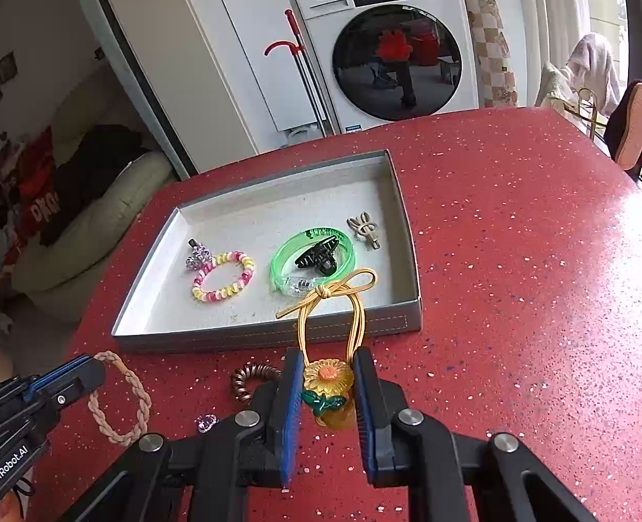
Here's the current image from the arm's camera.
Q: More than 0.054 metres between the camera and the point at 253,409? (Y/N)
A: Y
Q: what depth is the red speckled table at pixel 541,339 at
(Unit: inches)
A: 7.0
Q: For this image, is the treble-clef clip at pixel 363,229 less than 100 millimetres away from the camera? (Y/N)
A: N
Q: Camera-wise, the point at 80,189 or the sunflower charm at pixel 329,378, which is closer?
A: sunflower charm at pixel 329,378
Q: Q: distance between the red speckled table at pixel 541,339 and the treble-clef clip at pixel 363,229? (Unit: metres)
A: 0.184
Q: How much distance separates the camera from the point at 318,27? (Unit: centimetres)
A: 93.1
